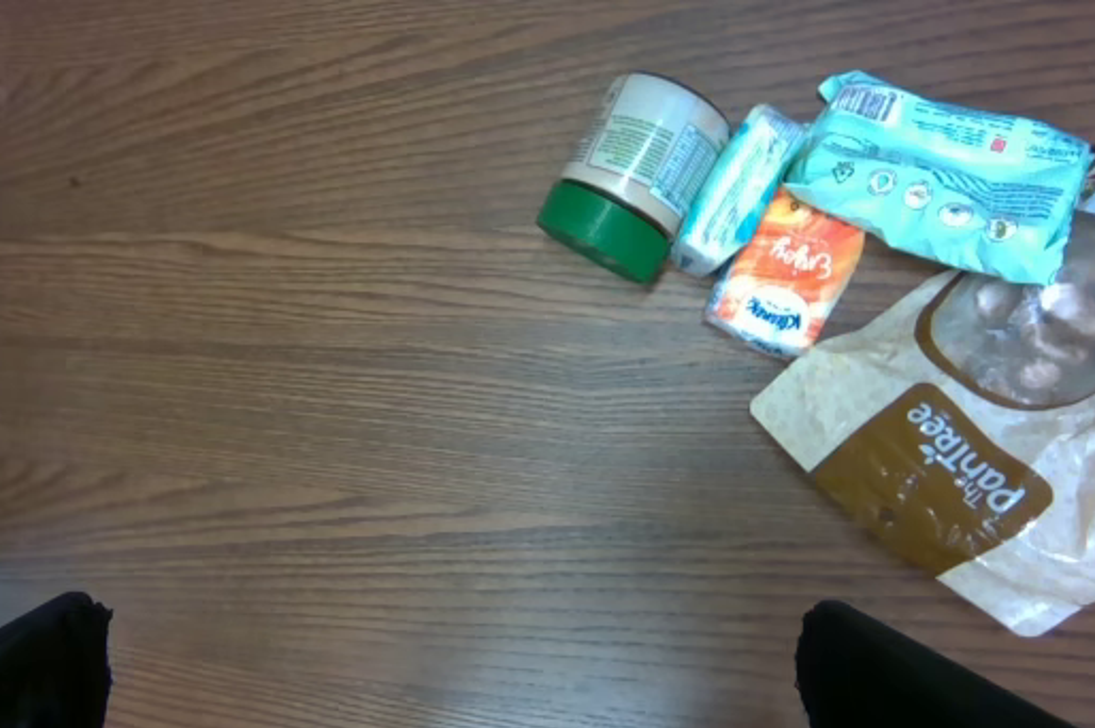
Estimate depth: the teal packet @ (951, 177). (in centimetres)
30.5 cm
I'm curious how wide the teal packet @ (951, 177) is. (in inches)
2.8 in
